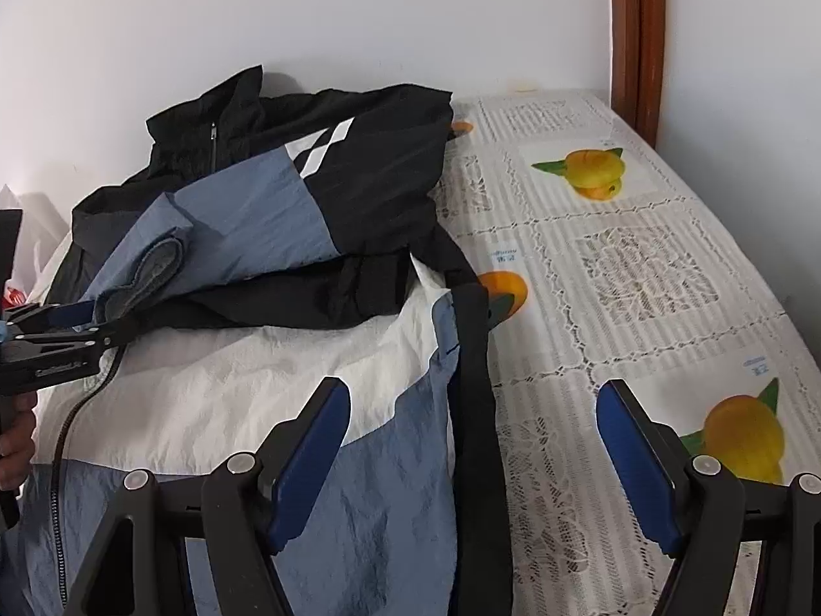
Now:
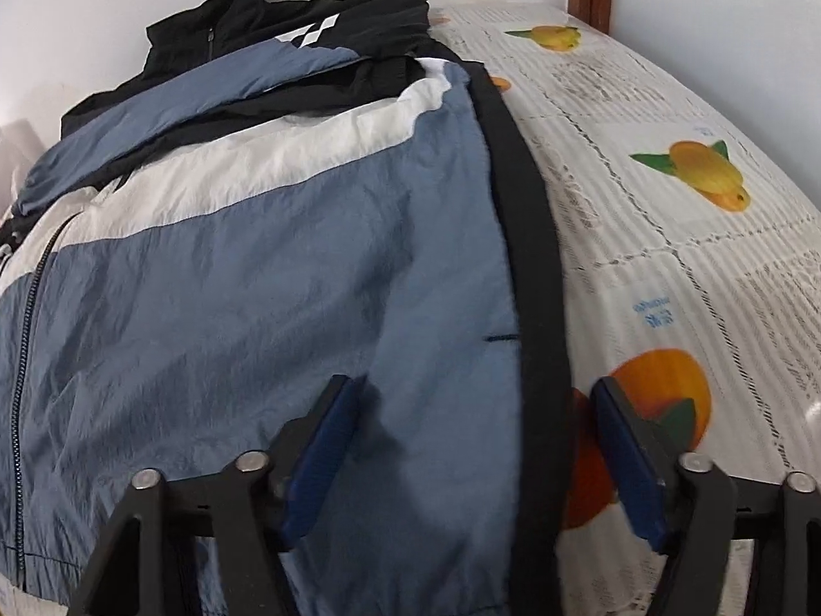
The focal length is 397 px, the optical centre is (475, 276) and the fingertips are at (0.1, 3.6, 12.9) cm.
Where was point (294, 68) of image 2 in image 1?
[274, 254]
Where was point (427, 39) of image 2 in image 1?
[427, 222]
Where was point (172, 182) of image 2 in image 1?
[158, 419]
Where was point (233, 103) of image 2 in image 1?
[215, 290]
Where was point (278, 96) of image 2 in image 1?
[258, 297]
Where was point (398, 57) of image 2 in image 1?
[388, 254]
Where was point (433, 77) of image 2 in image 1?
[425, 304]
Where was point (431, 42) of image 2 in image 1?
[430, 231]
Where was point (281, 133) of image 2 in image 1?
[257, 378]
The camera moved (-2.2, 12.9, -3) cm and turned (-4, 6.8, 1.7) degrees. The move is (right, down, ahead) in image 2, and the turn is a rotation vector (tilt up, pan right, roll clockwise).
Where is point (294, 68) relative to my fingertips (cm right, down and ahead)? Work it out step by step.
Match in image 1: (274, 254)
Lens distortion: too large to triangulate
Depth ≈ 24.5 cm
Right of the camera ≈ -13.6 cm
Down from the camera ≈ -15.5 cm
Offset = (right, down, depth) - fingertips = (-13.6, -15.5, 24.5) - (0.1, 3.6, 12.9) = (-13.7, -19.1, 11.6) cm
Between the fingers? no
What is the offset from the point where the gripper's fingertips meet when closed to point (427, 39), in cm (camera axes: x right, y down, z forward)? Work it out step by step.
Match in image 1: (427, 222)
Lens distortion: too large to triangulate
Depth ≈ 26.0 cm
Right of the camera ≈ -3.6 cm
Down from the camera ≈ -17.9 cm
Offset = (right, down, depth) - fingertips = (-3.6, -17.9, 26.0) - (0.1, 3.6, 12.9) = (-3.7, -21.5, 13.1) cm
Between the fingers? no
